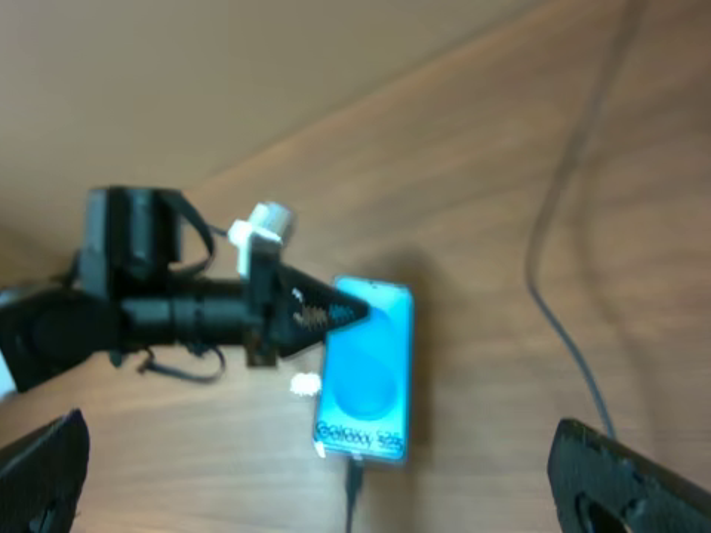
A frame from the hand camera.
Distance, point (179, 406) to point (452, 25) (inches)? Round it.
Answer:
21 in
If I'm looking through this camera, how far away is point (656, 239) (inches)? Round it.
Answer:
14 in
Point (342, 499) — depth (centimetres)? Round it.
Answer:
39 cm
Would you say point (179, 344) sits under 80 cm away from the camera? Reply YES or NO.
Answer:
YES
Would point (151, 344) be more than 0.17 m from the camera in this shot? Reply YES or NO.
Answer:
YES
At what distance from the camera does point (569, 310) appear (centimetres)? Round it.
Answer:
36 cm
